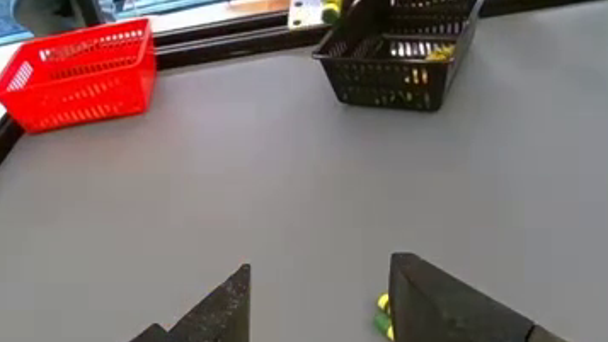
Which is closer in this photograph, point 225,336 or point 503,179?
point 225,336

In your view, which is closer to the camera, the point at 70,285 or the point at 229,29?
the point at 70,285

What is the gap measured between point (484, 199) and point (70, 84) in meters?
0.374

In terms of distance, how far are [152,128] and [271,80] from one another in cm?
12.4

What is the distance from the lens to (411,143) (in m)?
0.424

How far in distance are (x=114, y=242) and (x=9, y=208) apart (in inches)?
4.84

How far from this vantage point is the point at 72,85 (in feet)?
1.645

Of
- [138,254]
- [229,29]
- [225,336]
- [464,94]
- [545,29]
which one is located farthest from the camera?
[229,29]

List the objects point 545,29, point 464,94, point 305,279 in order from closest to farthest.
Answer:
point 305,279 → point 464,94 → point 545,29

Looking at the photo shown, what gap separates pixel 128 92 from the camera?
513mm

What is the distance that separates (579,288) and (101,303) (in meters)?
0.274

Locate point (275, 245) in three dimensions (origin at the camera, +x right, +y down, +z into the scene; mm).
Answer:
(-19, 49, 355)

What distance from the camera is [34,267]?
37.1cm

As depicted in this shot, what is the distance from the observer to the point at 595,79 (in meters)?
0.455

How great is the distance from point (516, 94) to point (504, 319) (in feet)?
1.351

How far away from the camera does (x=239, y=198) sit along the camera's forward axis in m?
0.401

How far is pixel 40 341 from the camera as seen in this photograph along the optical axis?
1.042 feet

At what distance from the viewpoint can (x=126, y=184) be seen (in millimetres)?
437

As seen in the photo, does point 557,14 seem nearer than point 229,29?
Yes

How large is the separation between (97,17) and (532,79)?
1924mm

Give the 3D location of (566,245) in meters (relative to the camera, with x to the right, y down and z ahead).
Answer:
(0.147, 0.043, 0.322)

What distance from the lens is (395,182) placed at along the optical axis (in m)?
0.389

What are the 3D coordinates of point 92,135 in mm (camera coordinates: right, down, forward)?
(-202, -34, 512)
